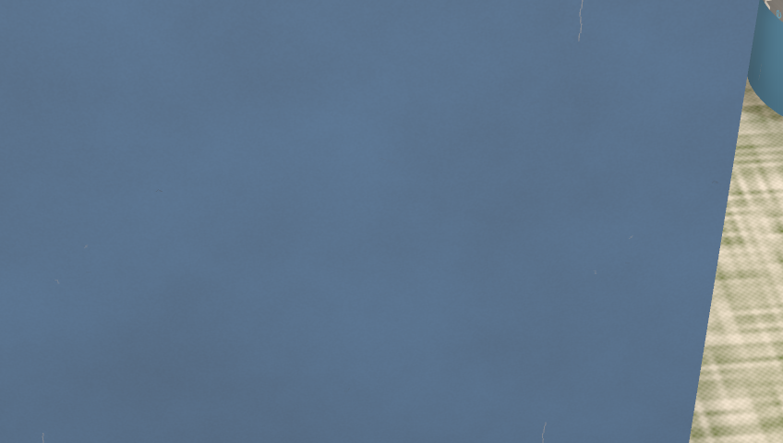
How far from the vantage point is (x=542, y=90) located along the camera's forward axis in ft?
1.55

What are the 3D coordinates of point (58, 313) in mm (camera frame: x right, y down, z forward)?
(-92, 25, 511)

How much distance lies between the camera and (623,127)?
48.0 centimetres

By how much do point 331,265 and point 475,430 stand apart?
0.253 feet

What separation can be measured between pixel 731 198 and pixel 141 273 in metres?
0.28

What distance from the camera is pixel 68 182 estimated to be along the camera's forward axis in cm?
48.3

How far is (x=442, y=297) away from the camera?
20.22 inches

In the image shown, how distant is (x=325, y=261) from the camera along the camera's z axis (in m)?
0.50

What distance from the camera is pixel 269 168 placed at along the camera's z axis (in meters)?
0.48

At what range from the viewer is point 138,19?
453 mm

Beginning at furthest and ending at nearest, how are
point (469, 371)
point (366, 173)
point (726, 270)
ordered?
point (726, 270), point (469, 371), point (366, 173)

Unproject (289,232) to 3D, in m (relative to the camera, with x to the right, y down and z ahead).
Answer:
(-0.027, 0.003, 0.497)

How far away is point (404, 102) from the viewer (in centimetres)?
47.2

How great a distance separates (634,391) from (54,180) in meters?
0.18

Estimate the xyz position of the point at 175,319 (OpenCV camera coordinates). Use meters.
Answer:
(-0.060, 0.027, 0.515)

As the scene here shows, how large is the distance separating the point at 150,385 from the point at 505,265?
0.11 metres

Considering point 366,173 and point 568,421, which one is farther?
point 568,421

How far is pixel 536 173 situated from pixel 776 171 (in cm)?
24.7

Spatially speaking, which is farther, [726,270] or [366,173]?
[726,270]

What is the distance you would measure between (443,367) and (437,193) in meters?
0.06

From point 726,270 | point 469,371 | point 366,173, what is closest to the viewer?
point 366,173

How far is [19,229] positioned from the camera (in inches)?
19.38
